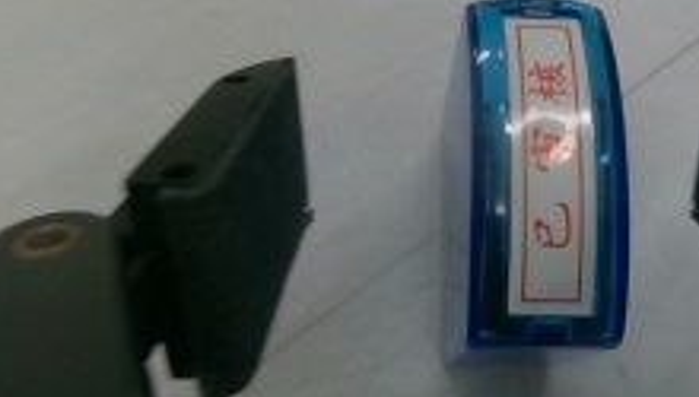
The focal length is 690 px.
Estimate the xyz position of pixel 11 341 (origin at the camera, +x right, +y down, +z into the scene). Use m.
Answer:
(-0.029, 0.013, 0.067)

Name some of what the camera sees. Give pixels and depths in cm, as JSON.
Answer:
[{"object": "blue stamp", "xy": [535, 188], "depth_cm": 8.0}]

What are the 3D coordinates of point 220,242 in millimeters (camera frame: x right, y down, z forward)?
(-14, 5, 80)

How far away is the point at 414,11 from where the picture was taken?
0.150 m

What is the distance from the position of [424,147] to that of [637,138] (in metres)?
0.045

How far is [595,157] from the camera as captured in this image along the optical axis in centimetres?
8.0

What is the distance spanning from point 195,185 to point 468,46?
0.127 ft

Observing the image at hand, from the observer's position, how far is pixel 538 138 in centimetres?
8.1

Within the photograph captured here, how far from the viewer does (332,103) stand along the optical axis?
14.6 cm

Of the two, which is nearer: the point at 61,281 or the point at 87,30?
the point at 61,281

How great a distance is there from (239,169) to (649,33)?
0.104 meters

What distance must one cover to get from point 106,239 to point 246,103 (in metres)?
0.026

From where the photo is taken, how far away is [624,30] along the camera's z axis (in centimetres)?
14.4

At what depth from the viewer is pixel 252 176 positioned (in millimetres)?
89

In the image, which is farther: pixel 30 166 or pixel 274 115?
pixel 30 166

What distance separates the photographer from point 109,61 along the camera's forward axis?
15.4 centimetres

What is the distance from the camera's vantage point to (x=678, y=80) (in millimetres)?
140

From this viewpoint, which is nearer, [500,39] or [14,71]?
[500,39]
